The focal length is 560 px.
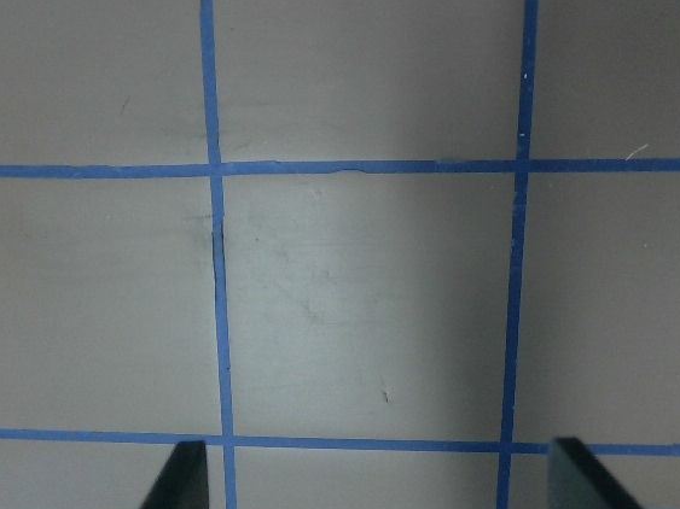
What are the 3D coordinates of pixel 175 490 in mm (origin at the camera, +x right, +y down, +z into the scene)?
(-36, 51, 121)

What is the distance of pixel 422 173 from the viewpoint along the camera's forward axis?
438 mm

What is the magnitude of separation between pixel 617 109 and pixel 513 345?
0.20 meters

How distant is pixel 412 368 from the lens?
472 mm

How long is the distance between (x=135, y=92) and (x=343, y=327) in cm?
25.2

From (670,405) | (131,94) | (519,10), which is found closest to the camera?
(519,10)

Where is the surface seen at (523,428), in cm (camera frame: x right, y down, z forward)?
(15.6, 14.8, 47.7)

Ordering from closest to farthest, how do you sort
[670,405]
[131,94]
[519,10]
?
[519,10], [131,94], [670,405]

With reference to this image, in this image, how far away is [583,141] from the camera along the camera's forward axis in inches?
16.82

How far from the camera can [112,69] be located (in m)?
0.43

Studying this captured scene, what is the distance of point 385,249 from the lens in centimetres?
45.2

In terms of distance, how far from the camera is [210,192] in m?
0.45

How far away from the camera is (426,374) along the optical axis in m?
0.47

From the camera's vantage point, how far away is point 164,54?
43.0 centimetres

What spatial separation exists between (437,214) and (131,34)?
27.7 centimetres

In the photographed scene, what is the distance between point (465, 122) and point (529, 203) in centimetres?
8.1

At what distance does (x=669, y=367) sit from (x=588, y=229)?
136 mm

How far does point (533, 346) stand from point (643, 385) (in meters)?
0.10

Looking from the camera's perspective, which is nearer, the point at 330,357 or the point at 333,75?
the point at 333,75

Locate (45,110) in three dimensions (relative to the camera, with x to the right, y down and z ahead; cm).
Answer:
(-23.6, -11.6, 44.3)

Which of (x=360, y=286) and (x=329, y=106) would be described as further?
(x=360, y=286)

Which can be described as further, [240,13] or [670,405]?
[670,405]

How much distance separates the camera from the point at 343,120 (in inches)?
17.04
